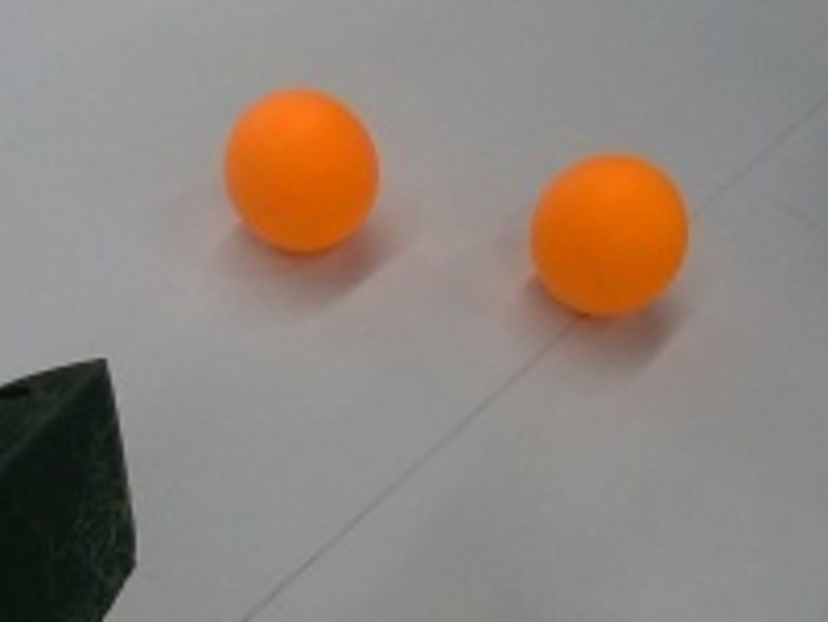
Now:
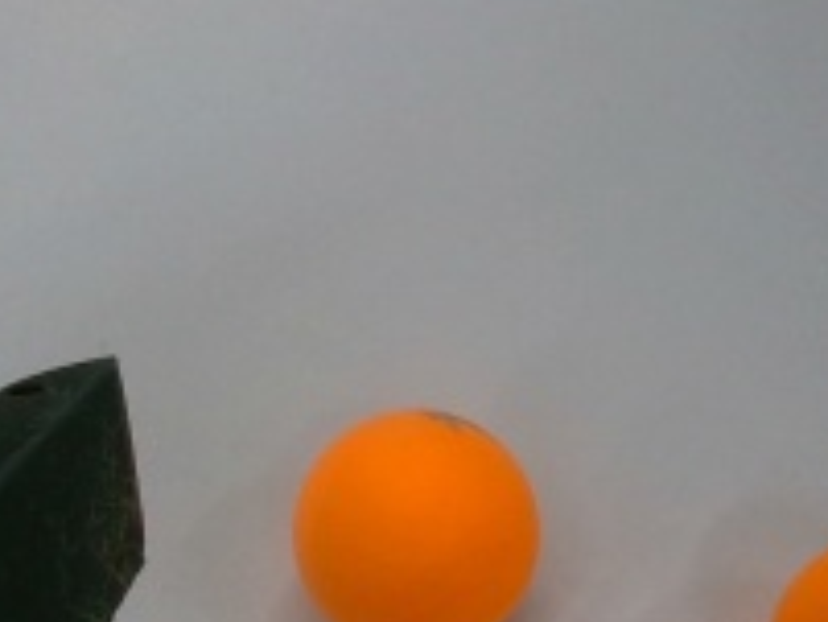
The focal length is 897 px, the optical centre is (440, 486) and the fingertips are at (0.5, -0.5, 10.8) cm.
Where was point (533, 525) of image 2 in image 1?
[375, 170]
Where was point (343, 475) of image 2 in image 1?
[254, 136]
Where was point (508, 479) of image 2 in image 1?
[359, 141]
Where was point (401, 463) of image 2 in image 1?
[290, 129]
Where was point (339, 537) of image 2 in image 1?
[251, 174]
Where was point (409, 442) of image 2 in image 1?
[294, 109]
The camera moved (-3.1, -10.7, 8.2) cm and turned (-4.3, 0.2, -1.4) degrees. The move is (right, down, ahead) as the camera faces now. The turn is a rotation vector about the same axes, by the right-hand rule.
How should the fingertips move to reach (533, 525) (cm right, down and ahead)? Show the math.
Match in image 1: (375, 170)
Lens distortion: small
Without the rotation = (375, 170) rotated by (4.3, -0.2, 1.4) degrees = (379, 90)
Disparity in y = 90 - 525 = -435 px
Pixels from centre = 90 - 486 = -396 px
Depth = (focal length * move down - pixels from centre * move ahead) / disparity = (897 * (-10.7) - (-396) * 8.2) / (-435) = (-9597.9 - (-3247.2)) / (-435) = -6350.7 / (-435) = 14.6 cm
Right of the camera = (x - centre x) * depth / focal length = (533 - 440) * 14.6 / 897 = 1.5 cm
Down from the camera = (y - centre y) * depth / focal length = (525 - 486) * 14.6 / 897 = 0.6 cm
From the fingertips = (right, down, depth) - fingertips = (1.5, 0.6, 14.6) - (0.5, -0.5, 10.8) = (1.0, 1.1, 3.8) cm
Between the fingers? no
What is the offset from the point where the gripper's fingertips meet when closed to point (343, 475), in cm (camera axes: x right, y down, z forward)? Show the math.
Match in image 1: (254, 136)
Lens distortion: small
Without the rotation = (254, 136) rotated by (4.3, -0.2, 1.4) degrees = (254, 51)
Disparity in y = 51 - 475 = -424 px
Pixels from centre = 51 - 486 = -435 px
Depth = (focal length * move down - pixels from centre * move ahead) / disparity = (897 * (-10.7) - (-435) * 8.2) / (-424) = (-9597.9 - (-3567)) / (-424) = -6030.9 / (-424) = 14.2 cm
Right of the camera = (x - centre x) * depth / focal length = (343 - 440) * 14.2 / 897 = -1.5 cm
Down from the camera = (y - centre y) * depth / focal length = (475 - 486) * 14.2 / 897 = -0.2 cm
From the fingertips = (right, down, depth) - fingertips = (-1.5, -0.2, 14.2) - (0.5, -0.5, 10.8) = (-2.0, 0.3, 3.4) cm
Between the fingers? no
